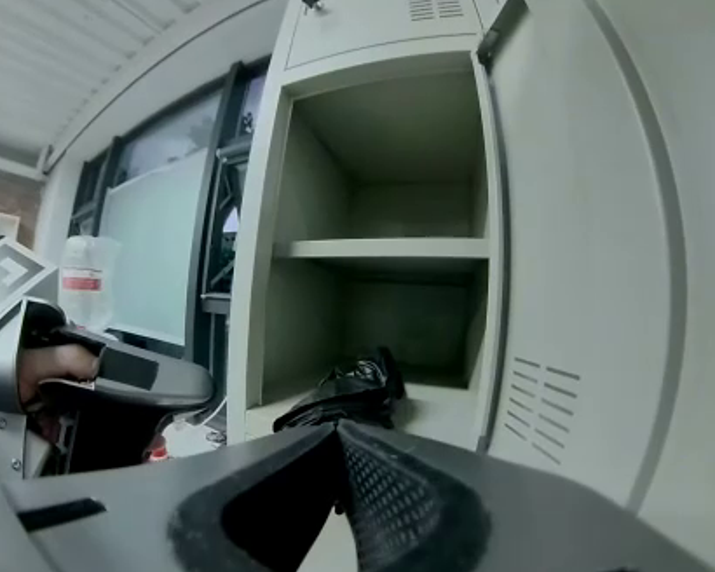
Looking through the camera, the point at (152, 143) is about 157 cm away.
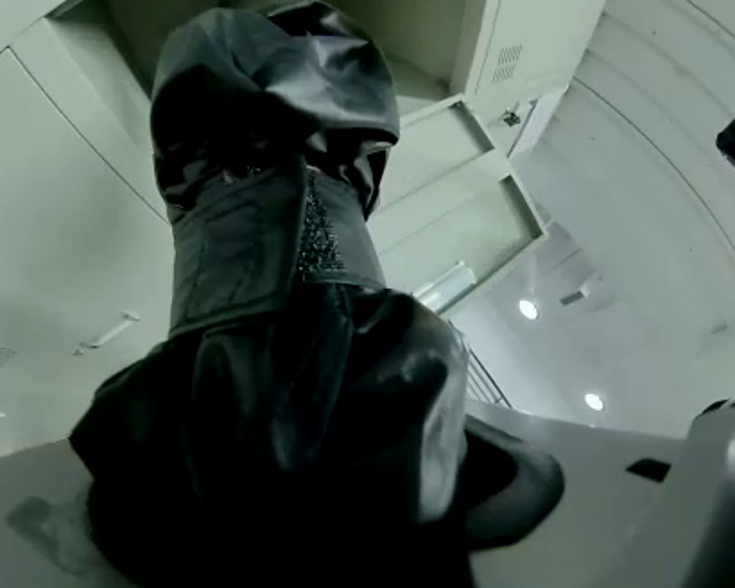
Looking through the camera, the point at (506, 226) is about 37 cm away.
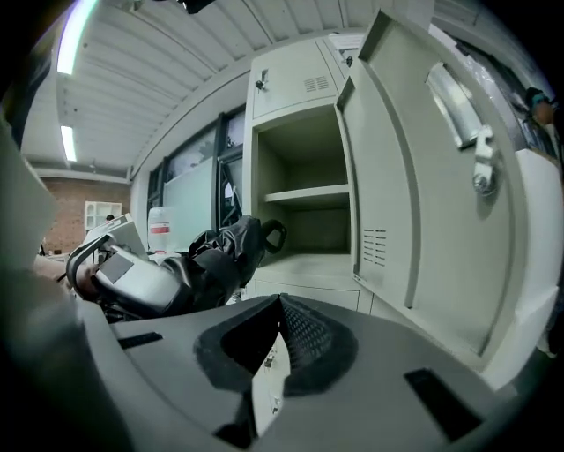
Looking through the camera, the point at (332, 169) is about 60 cm away.
